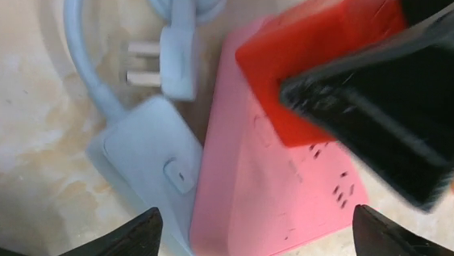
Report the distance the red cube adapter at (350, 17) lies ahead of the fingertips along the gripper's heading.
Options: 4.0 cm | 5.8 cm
5.8 cm
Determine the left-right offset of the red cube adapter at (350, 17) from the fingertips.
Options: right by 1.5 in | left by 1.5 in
right by 1.5 in
